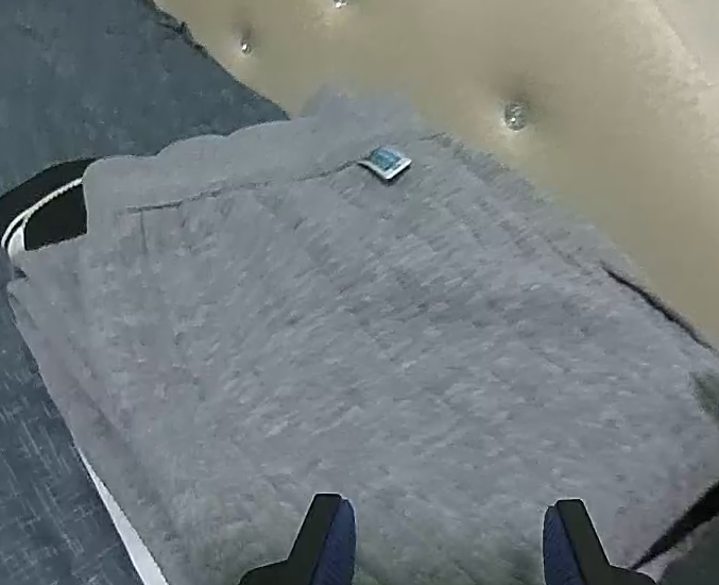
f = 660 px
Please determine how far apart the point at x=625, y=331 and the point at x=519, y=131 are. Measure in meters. Somewhere around 0.260 meters.
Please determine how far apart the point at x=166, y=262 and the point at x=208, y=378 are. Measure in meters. Somewhere around 0.054 meters.
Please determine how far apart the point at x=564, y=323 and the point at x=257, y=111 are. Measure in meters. Somewhere around 0.454 meters.
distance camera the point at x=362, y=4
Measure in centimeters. Depth: 50.6 centimeters.
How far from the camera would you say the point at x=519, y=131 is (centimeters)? That's 45.0 centimeters.
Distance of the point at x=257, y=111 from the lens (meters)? Close to 0.599 meters.
